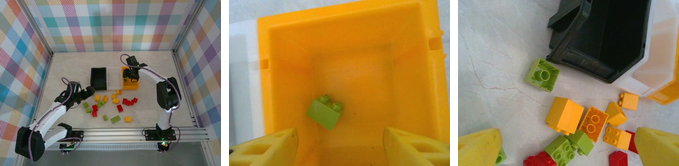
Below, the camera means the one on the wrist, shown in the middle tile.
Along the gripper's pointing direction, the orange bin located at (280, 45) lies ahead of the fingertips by 0.040 m.
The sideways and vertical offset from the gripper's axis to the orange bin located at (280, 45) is 0.046 m to the left and 0.053 m up.
